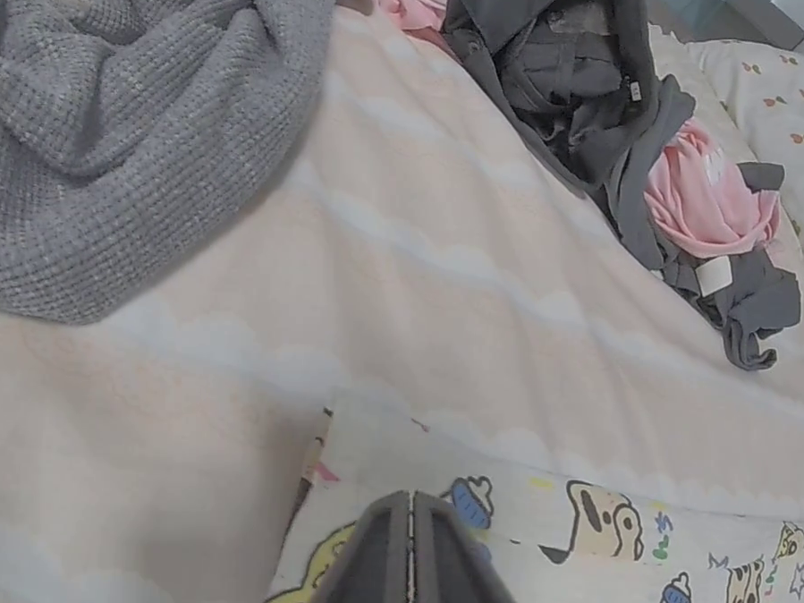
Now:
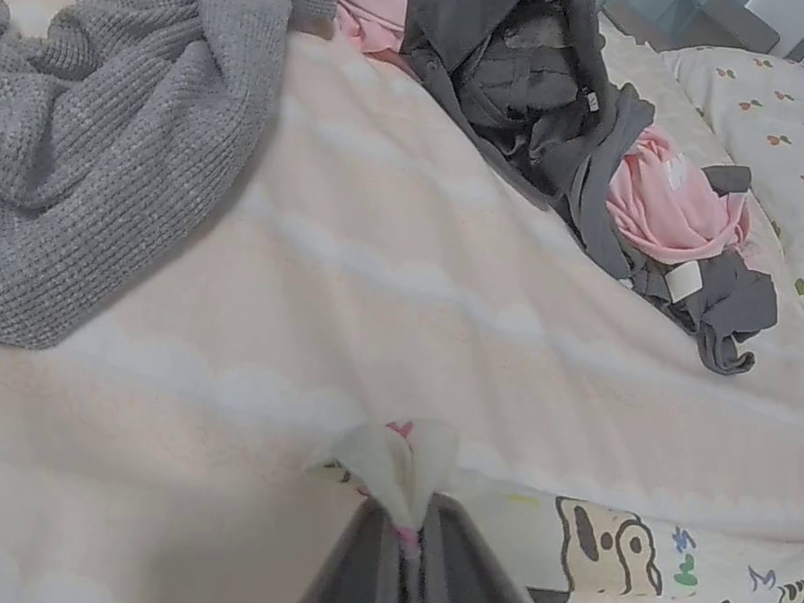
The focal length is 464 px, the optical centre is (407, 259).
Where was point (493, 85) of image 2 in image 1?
[536, 69]
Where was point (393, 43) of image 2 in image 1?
[433, 21]
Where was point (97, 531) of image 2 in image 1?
[147, 518]
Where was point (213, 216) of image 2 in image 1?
[261, 190]
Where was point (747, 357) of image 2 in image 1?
[769, 354]
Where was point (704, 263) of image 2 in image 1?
[734, 259]
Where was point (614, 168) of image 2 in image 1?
[654, 159]
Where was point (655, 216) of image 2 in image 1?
[691, 210]
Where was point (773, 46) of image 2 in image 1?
[798, 43]
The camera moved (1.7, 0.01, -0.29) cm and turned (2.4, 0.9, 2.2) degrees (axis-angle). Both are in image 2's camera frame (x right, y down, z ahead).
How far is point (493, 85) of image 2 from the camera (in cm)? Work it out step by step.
Same point in image 1: (536, 69)
Lens distortion: too large to triangulate
Depth ~ 27.3 cm
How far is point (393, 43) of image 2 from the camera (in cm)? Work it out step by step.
Same point in image 1: (433, 21)
Lens distortion: too large to triangulate
Depth ~ 30.0 cm
